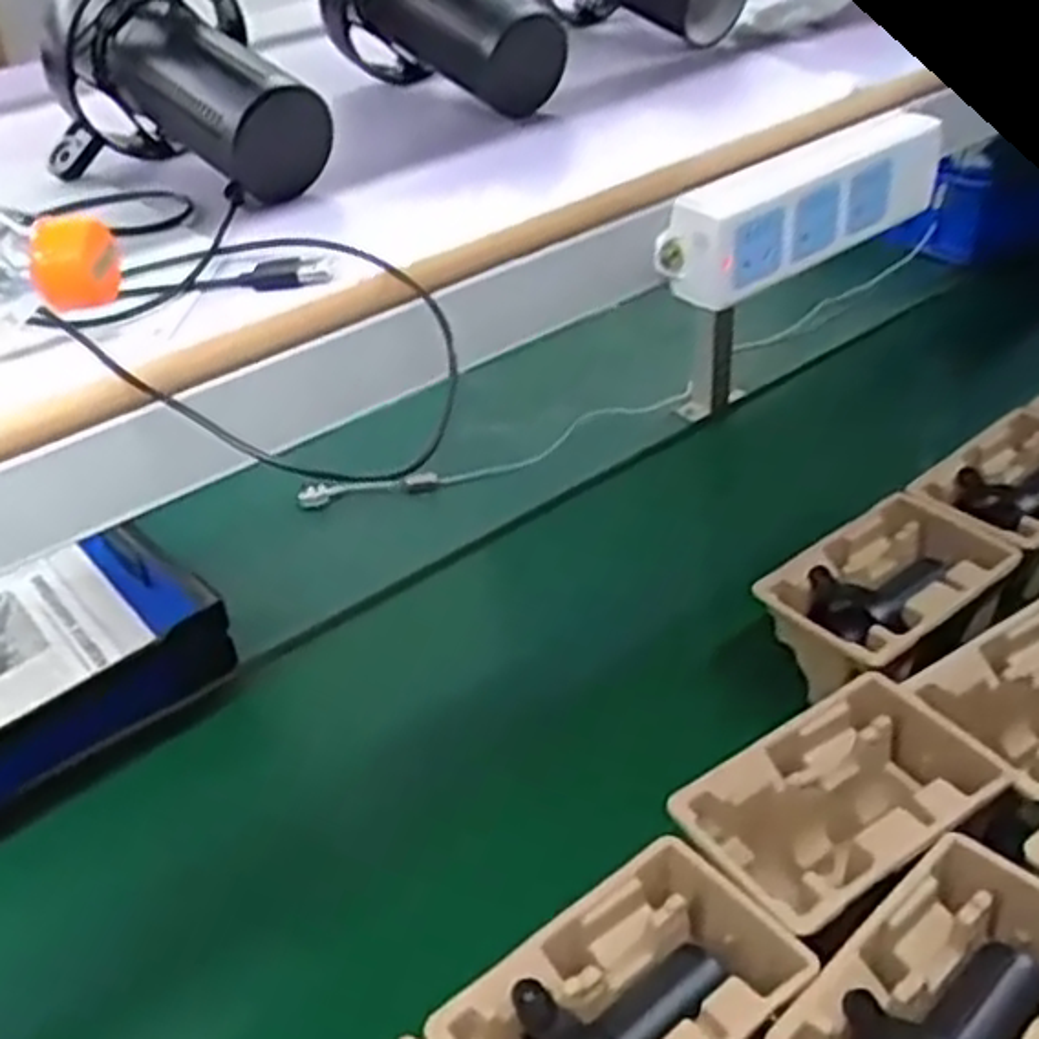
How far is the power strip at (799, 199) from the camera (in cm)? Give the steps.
Edge pixels: (656, 270), (941, 151)
Real size ≈ 15.8 cm
Apparent size = √((941 - 656)² + (270 - 151)²) = 309 px
Focal length ≈ 1100 px
Depth = focal length · real size / apparent size = 1100 · 15.8 / 309 = 56.2 cm
